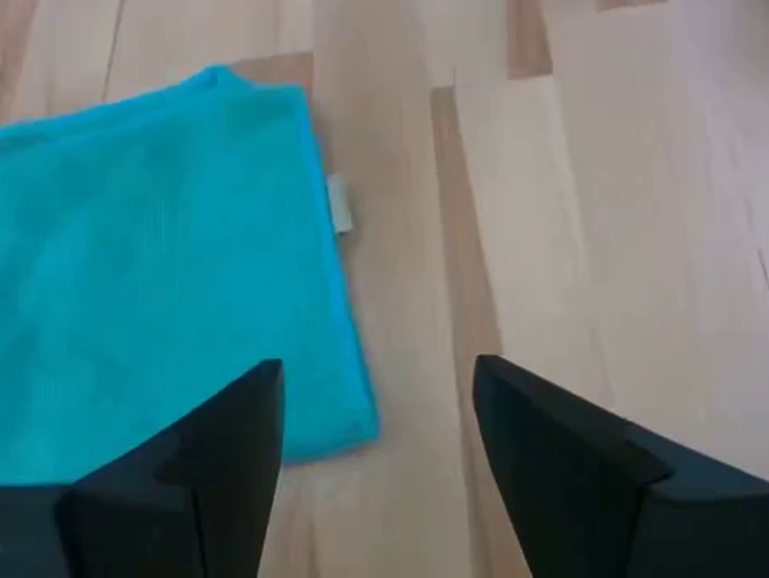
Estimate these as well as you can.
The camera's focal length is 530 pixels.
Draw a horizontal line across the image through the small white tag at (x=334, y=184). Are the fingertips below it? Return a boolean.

true

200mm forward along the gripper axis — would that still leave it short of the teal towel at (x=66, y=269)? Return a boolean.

false

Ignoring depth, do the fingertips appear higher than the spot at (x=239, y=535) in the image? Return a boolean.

true

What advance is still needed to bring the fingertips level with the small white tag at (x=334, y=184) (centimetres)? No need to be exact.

10cm

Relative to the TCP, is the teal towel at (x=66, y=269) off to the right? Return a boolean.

false

